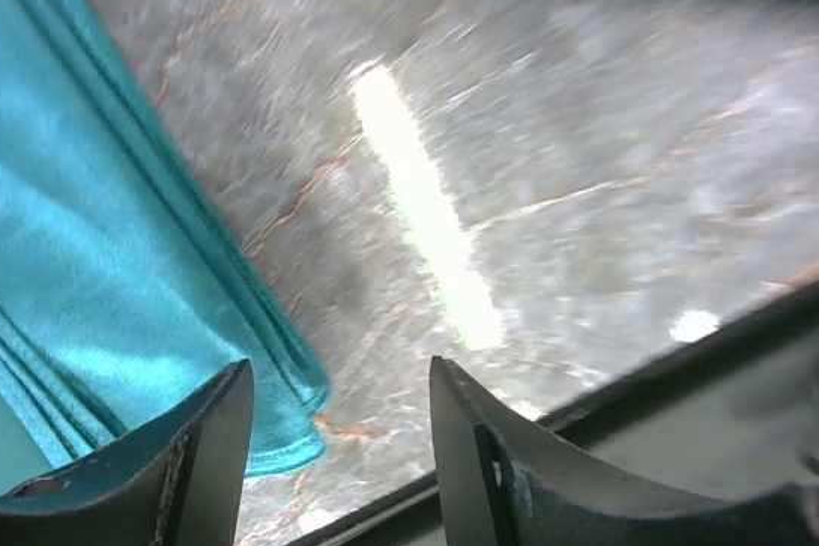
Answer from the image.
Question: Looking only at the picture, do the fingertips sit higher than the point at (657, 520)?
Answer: Yes.

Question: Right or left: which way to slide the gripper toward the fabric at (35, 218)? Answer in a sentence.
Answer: To reach the fabric at (35, 218), the hand has to go left.

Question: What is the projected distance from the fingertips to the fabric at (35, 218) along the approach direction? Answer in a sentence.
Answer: The fabric at (35, 218) lies ahead of the gripper tips, along the gripper axis, by 0.038 metres.

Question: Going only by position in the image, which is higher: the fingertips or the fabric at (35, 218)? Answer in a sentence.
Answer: In the image, the fabric at (35, 218) appears higher than the fingertips.

